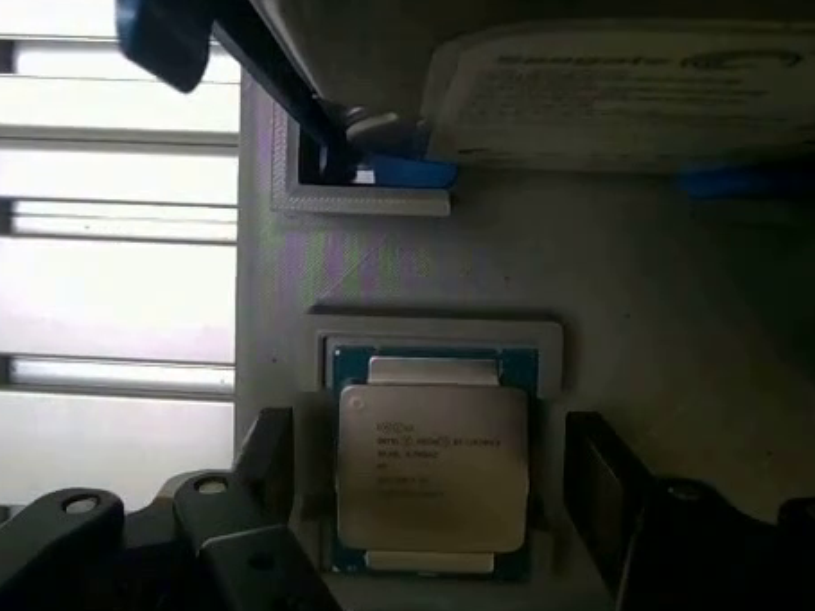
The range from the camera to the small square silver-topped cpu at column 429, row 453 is 0.16 m.
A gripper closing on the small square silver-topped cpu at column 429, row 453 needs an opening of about 0.04 m.
